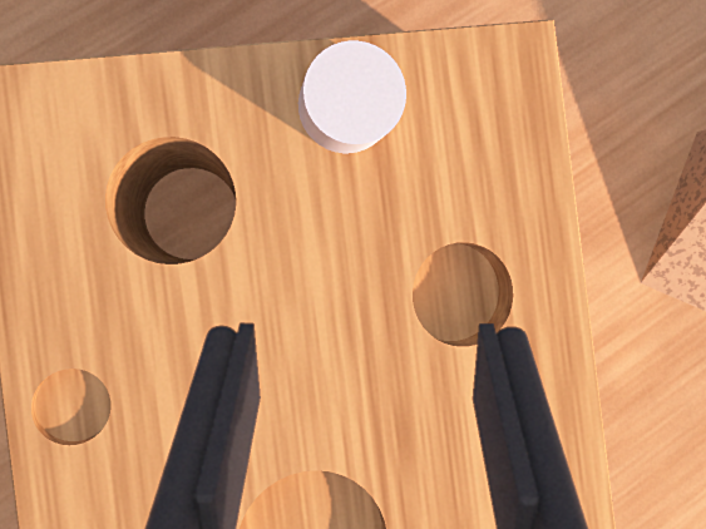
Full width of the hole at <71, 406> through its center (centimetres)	1.7 cm
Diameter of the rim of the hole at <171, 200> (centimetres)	3.0 cm
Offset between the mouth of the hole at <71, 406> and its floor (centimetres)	0.4 cm
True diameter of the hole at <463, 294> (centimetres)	2.6 cm
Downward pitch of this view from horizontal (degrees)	81°
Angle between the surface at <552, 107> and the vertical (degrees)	90°
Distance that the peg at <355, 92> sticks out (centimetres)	1.6 cm
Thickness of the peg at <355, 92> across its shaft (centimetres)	2.3 cm
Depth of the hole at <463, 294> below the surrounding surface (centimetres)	1.1 cm
